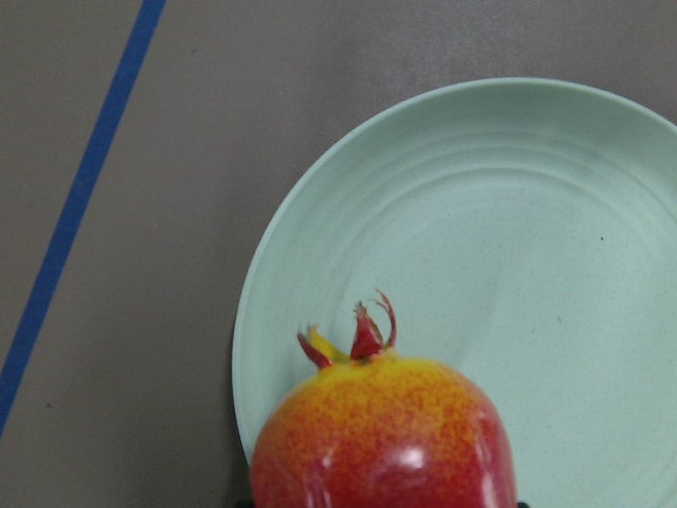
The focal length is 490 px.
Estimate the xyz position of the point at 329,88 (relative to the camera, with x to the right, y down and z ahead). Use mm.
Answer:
(-4, -76, 226)

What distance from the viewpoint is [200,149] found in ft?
0.74

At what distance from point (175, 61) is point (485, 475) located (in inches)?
8.29

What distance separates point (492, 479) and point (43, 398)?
0.643 feet

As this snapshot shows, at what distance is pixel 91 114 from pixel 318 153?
106 mm

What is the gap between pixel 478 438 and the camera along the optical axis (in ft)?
0.48

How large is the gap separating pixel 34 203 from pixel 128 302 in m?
0.06

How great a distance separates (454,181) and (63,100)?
18.3 centimetres

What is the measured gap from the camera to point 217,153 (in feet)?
0.74

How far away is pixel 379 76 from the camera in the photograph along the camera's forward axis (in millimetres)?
226

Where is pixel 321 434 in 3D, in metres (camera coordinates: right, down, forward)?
(-0.005, 0.054, 0.144)

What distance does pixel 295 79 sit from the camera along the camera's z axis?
0.741 ft

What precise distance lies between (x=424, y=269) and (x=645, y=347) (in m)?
0.10

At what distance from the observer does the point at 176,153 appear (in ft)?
0.74

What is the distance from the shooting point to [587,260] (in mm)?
219

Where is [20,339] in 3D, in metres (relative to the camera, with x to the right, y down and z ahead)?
(-0.145, 0.040, 0.222)

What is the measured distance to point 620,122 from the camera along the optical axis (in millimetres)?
205

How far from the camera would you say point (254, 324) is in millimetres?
200
